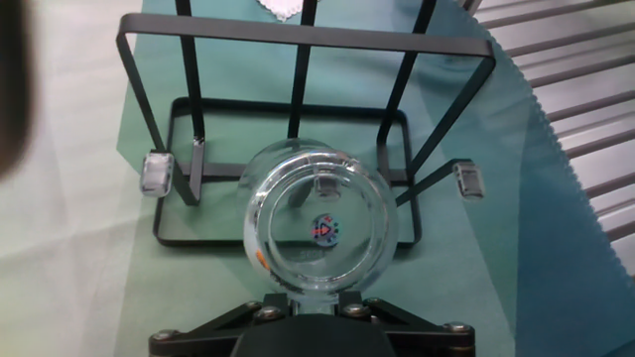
The depth of point (91,47) is 0.39 m.
Along the camera's viewing axis, point (69,187) is 0.34 m out.
The distance between the lens and point (583,226) is 0.38 m.
Going straight from point (364,103) to point (165,238) covers 0.20 m.
The actual distance between point (550,52) and point (620,39) is close to 0.10 m.
The distance separating point (583,226) and point (91,47) is roughly 0.45 m.
Of point (550,52) and point (364,103), the camera is farther from point (550,52).
